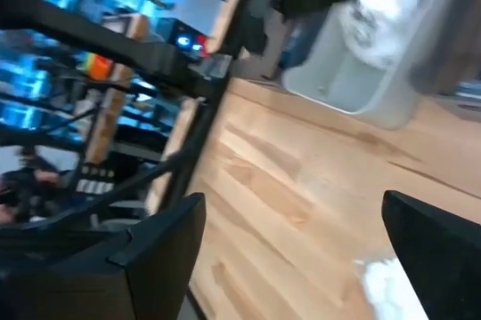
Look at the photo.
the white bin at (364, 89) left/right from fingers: Right by 11 centimetres
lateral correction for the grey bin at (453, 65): Right by 18 centimetres
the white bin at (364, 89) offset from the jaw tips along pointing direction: 28 centimetres
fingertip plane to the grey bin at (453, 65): 22 centimetres
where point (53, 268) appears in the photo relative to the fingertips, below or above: Below
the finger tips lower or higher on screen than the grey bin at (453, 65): Lower
